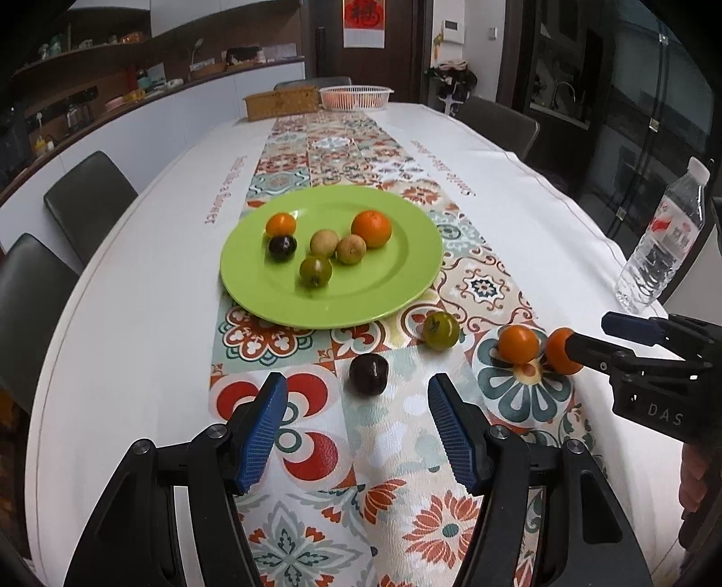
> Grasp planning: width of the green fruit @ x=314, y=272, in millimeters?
27
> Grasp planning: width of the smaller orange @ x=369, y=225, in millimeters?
38
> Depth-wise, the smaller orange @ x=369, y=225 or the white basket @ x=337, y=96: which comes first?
smaller orange
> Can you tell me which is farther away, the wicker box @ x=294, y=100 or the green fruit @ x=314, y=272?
wicker box
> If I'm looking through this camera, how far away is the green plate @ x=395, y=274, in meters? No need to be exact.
0.24
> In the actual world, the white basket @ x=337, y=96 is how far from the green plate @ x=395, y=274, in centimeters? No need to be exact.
83
